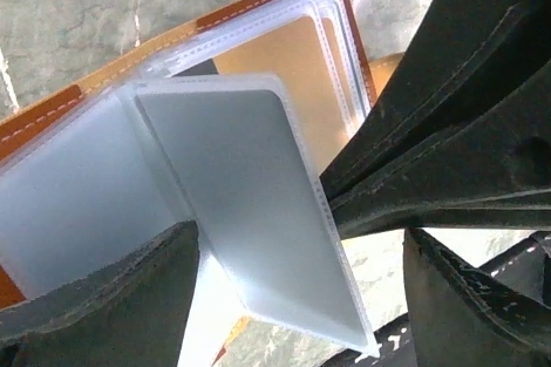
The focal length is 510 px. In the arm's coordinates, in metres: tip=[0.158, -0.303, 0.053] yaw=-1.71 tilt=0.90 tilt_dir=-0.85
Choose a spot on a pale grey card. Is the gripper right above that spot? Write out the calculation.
Pale grey card: pixel (246, 183)
Where the gripper would land: (229, 199)
Error right in the picture ≈ -0.017 m, ignoring height (the point only appears right of the landing spot because of the viewpoint)
Error up in the picture ≈ 0.018 m
Picture right, in the arm's axes = (cos(yaw), sin(yaw)) = (cos(-1.71), sin(-1.71)) = (-0.139, -0.990)
Picture up, in the arm's axes = (-sin(yaw), cos(yaw)) = (0.990, -0.139)
Move = error right × picture right + error up × picture up = -0.017 × (-0.139, -0.990) + 0.018 × (0.990, -0.139) = (0.020, 0.014) m
Goal = tip + move = (0.158, -0.303) + (0.020, 0.014) = (0.178, -0.289) m
Distance to move = √(0.020² + 0.014²) = 0.024 m
Lined up (within 0.02 m)? 0.024 ≥ 0.02, so no
